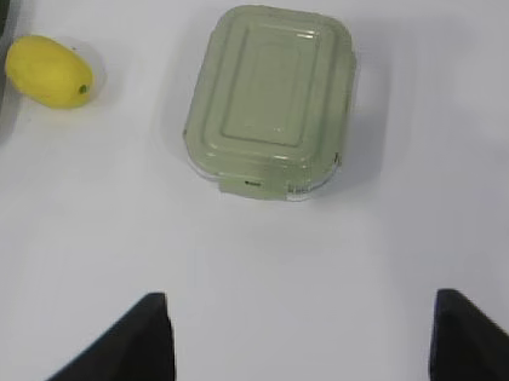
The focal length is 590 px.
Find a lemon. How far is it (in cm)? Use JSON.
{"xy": [43, 69], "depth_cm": 42.3}
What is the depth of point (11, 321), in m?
0.390
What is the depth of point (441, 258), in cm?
42.2
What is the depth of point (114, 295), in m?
0.400
